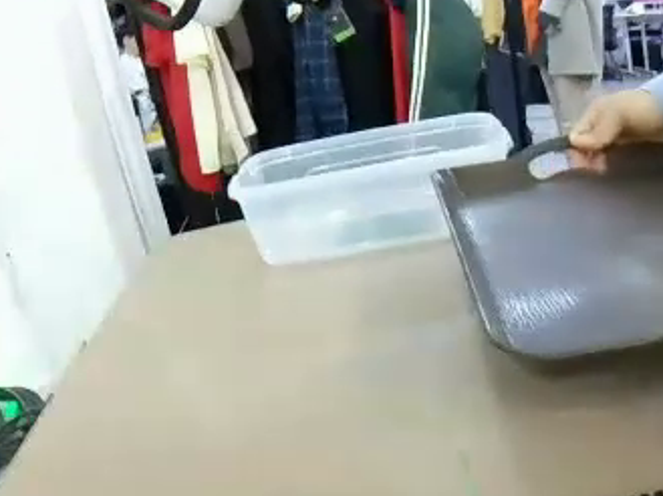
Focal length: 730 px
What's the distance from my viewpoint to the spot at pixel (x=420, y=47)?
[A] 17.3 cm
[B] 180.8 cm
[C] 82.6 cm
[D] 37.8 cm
B
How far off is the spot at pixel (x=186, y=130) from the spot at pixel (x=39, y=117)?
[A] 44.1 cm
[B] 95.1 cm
A
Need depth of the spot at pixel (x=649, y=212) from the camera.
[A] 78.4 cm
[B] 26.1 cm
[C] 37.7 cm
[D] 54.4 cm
D
